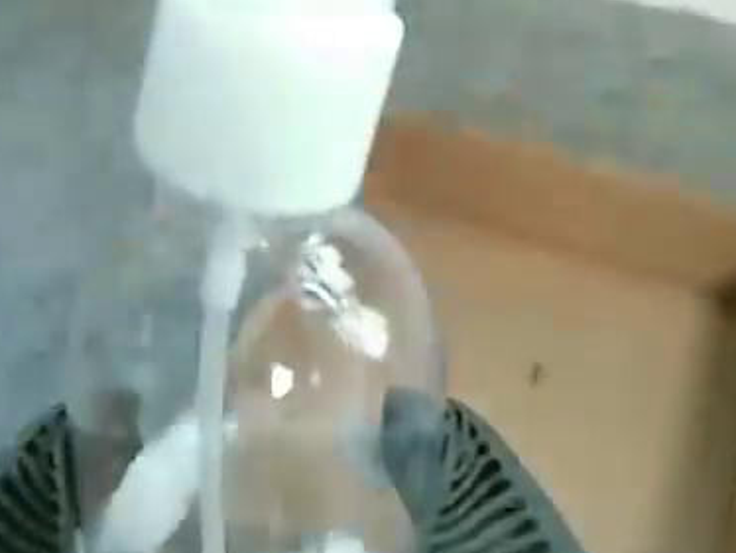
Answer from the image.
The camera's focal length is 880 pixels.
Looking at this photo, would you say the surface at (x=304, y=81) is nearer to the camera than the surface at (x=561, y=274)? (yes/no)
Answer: yes
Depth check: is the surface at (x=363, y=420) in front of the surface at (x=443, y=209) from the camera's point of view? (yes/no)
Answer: yes
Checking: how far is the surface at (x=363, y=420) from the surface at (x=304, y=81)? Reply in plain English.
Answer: Around 4.0 centimeters, point to point.
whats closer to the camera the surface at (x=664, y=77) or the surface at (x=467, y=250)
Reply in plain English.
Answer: The surface at (x=467, y=250), it seems.
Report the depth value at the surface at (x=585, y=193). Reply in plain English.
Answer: Roughly 31.0 centimeters from the viewpoint.
